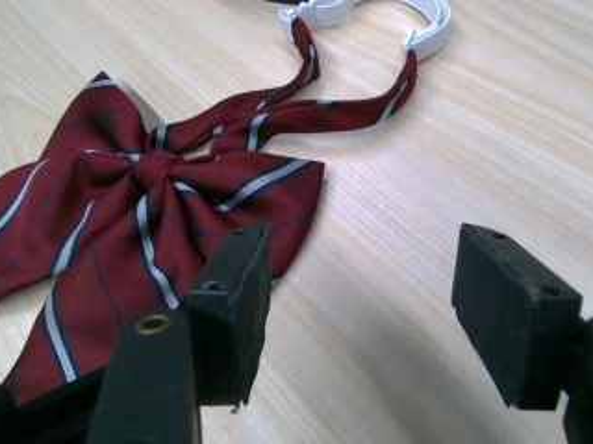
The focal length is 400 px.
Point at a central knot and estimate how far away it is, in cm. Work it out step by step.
Location: (156, 161)
Edge pixels: (141, 180), (165, 152)
Span in the image = sqrt((165 - 141)^2 + (180 - 152)^2) = 37 px
Real span: about 1.4 cm
Distance from the camera = focal length * real span / span in the image = 400 * 1.4 / 37 = 15.1 cm
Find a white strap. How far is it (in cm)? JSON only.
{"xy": [428, 39], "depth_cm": 17.7}
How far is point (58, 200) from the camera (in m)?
0.158
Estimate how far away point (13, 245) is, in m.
0.155
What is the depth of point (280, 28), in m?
0.201
